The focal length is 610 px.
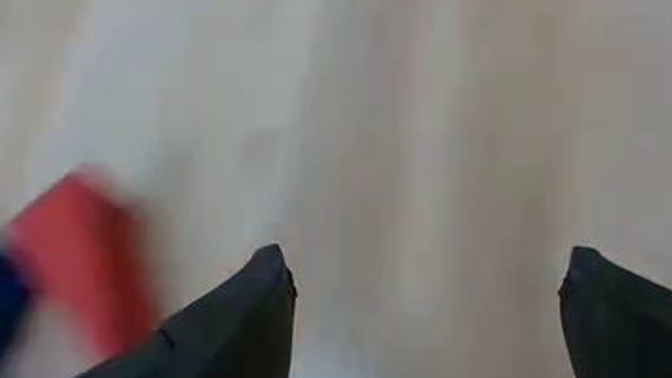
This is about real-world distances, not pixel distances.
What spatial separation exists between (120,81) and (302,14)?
0.221 ft

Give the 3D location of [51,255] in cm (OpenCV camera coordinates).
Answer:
(-7.4, 1.7, 16.2)

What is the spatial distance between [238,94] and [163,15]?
0.154 feet

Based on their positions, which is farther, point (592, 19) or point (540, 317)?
point (592, 19)

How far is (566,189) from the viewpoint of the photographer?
6.81 inches

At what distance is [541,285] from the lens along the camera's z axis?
16.4 centimetres

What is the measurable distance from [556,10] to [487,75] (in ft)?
0.113

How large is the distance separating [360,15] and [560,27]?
2.64 inches

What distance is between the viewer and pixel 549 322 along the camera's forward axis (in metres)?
0.160

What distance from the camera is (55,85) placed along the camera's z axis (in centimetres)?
21.8

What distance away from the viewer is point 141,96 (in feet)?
0.689

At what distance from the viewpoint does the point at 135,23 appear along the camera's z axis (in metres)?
0.223

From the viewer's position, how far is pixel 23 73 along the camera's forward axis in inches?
8.76

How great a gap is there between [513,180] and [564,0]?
6.8 cm

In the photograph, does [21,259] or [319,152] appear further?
[319,152]

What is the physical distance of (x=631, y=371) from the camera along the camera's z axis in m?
0.080

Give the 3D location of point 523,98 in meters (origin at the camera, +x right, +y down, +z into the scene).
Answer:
(0.059, -0.028, 0.186)

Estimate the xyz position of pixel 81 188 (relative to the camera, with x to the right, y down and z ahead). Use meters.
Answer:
(-0.069, 0.000, 0.169)

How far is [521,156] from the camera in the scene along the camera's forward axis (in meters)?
0.179

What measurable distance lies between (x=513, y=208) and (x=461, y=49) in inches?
2.26

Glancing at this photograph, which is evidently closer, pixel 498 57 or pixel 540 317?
pixel 540 317
